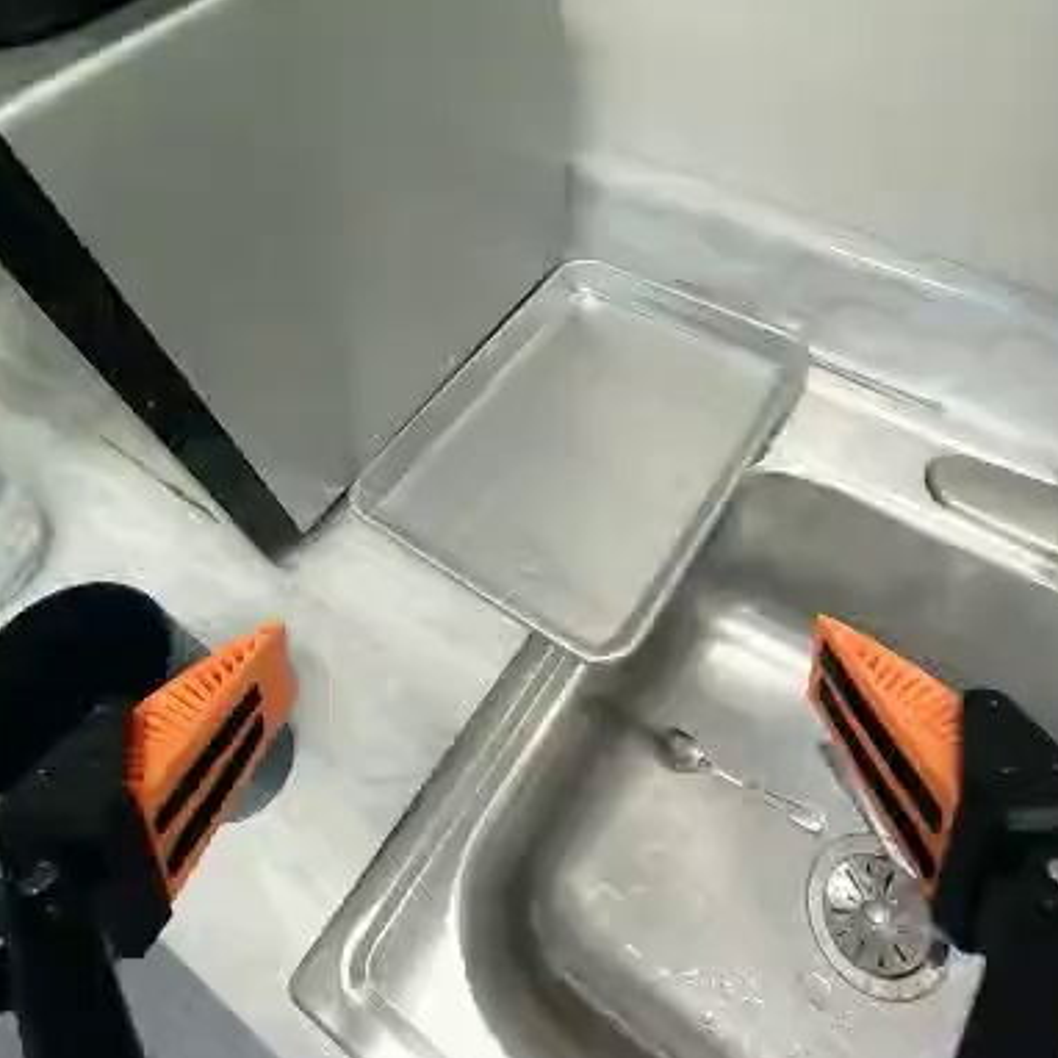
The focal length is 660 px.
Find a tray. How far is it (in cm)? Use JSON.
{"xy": [571, 463], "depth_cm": 51.1}
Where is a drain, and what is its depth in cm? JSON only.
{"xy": [882, 943], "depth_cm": 51.9}
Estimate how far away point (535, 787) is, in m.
0.441
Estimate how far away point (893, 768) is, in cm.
13.7
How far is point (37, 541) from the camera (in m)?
0.480
